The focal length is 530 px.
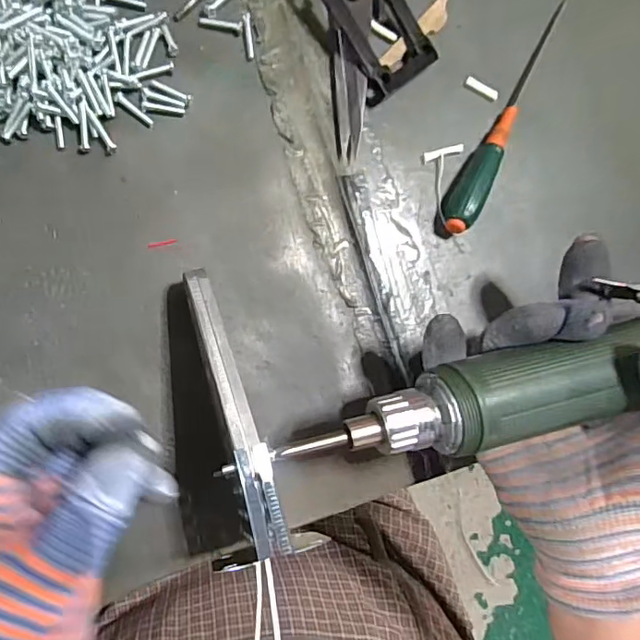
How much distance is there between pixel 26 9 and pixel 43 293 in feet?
0.449

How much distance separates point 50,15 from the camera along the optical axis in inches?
10.03

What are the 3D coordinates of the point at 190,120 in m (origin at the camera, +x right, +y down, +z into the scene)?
(-0.070, -0.104, 0.281)

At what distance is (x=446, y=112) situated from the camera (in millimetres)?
321

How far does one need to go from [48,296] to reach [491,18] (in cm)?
28.8

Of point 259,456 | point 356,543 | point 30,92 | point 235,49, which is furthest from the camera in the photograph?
point 356,543

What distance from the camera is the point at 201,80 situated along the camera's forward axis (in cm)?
28.4

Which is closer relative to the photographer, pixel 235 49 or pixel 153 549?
pixel 153 549

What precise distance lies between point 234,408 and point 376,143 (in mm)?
175

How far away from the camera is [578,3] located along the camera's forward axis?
0.349 meters

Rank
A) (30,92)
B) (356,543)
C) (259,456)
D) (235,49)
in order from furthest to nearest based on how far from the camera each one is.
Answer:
(356,543) → (235,49) → (30,92) → (259,456)

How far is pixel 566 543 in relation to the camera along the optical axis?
0.797ft

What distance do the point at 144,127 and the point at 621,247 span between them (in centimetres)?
27.9

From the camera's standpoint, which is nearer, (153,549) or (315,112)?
(153,549)

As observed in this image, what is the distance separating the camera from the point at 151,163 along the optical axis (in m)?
0.273

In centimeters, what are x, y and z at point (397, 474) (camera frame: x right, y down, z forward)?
(4.0, 8.6, 29.6)

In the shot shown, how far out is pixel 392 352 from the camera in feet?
0.982

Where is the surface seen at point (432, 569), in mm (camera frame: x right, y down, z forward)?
(90, 210, 447)

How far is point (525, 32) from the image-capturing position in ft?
1.100

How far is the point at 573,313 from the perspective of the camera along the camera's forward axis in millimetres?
239

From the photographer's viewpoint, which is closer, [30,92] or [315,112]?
[30,92]

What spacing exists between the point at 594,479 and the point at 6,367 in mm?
283

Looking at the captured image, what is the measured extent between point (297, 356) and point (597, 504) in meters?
0.149
